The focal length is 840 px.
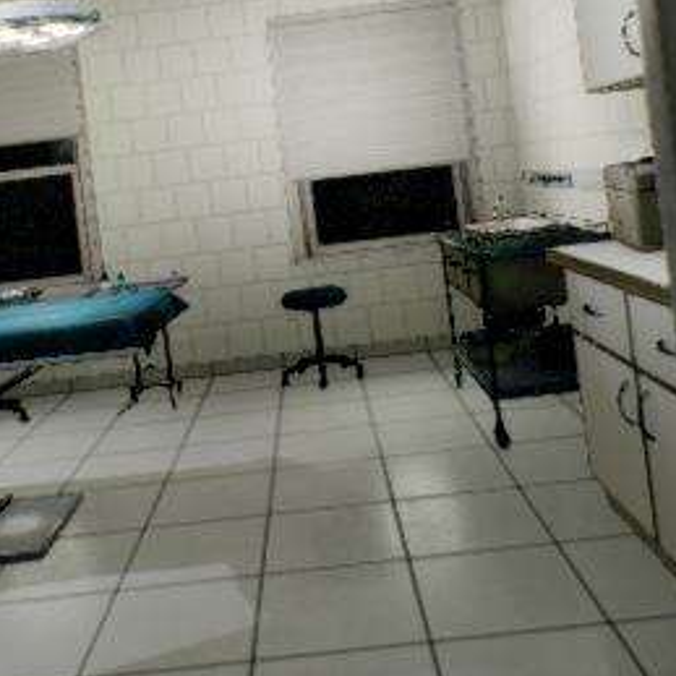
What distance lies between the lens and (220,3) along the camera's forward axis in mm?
5468

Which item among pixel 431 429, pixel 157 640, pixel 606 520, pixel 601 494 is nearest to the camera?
pixel 157 640

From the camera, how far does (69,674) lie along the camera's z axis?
2595mm

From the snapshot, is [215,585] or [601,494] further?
[601,494]

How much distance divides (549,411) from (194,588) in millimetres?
2164

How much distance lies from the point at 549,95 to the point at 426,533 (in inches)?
111

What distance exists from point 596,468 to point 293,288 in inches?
119

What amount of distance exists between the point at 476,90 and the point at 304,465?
302 centimetres

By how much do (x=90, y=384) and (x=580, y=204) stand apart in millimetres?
3506

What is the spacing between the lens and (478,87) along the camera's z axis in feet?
18.6

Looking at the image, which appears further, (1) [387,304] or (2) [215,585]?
(1) [387,304]

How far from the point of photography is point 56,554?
339 cm

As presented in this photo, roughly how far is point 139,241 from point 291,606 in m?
3.53

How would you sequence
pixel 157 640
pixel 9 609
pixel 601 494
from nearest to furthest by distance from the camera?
1. pixel 157 640
2. pixel 9 609
3. pixel 601 494

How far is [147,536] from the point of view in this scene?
3467 mm

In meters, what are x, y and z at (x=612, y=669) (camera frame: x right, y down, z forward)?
(0.68, 0.80, 2.39)

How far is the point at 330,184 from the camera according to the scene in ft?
19.3

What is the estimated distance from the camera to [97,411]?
5396mm

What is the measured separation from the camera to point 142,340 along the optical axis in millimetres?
3117

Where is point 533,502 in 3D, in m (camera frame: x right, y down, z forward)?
(0.73, 0.58, 3.41)

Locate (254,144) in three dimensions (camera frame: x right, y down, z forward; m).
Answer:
(-0.59, -1.37, 5.68)

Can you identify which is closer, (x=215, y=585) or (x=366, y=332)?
(x=215, y=585)

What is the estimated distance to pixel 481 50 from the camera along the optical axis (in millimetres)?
5609
